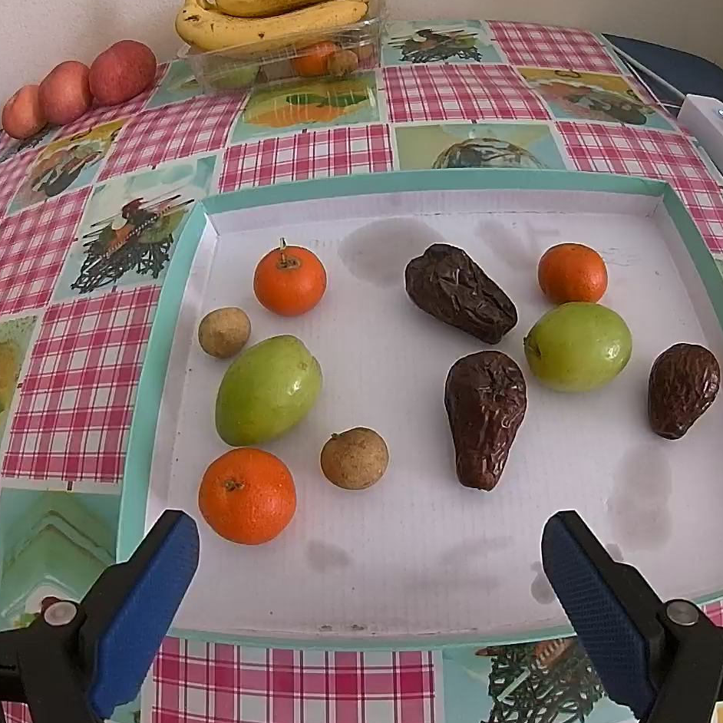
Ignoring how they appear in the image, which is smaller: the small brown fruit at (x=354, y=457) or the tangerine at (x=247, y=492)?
small brown fruit
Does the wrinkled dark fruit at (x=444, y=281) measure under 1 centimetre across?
No
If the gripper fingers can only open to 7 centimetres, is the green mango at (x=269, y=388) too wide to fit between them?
No
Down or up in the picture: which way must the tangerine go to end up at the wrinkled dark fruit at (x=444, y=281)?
up
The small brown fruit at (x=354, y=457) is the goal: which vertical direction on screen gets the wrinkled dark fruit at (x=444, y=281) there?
down
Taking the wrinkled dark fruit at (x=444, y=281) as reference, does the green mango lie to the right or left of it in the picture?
left
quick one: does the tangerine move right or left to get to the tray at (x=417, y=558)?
right
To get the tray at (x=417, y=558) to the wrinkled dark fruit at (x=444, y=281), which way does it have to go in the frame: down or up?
up
